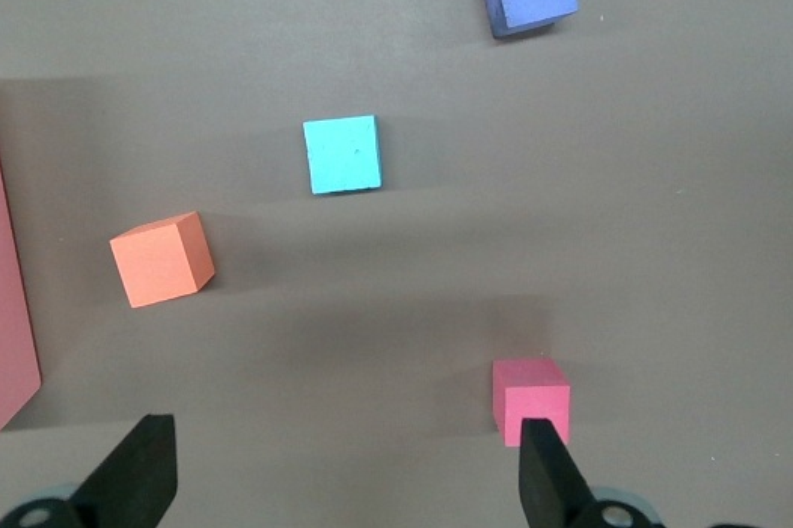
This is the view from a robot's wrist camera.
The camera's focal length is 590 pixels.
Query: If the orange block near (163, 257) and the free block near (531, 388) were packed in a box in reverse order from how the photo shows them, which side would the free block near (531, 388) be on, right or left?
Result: Left
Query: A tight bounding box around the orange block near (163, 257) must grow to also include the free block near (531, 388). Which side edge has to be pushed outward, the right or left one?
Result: Right
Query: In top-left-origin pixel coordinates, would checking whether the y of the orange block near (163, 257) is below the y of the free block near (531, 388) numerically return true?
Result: Yes
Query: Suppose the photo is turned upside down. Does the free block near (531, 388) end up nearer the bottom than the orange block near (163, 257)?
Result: No
